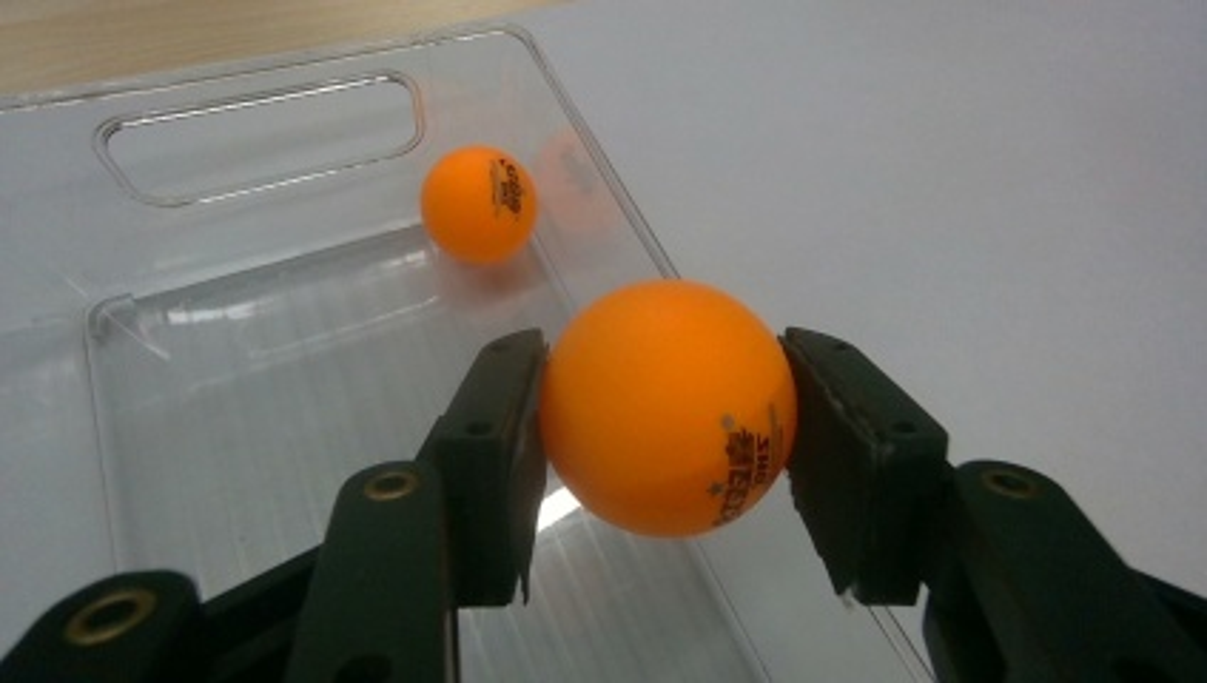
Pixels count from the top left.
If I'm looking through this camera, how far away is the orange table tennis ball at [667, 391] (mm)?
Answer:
That's 69 mm.
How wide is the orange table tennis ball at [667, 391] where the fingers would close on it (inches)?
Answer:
The orange table tennis ball at [667, 391]: about 1.3 in.
